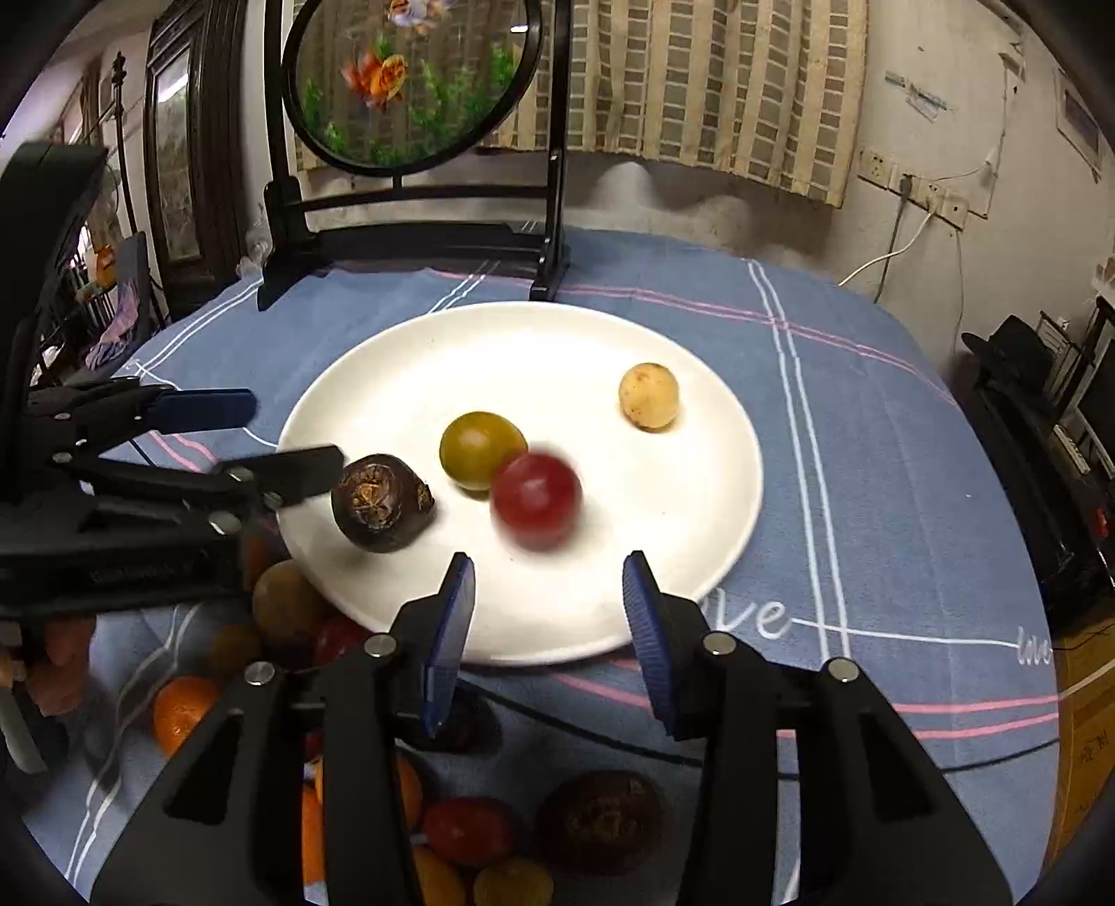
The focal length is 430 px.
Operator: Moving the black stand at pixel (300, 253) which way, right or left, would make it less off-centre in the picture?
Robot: Right.
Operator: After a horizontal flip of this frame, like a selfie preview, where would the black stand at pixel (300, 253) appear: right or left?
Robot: Right.
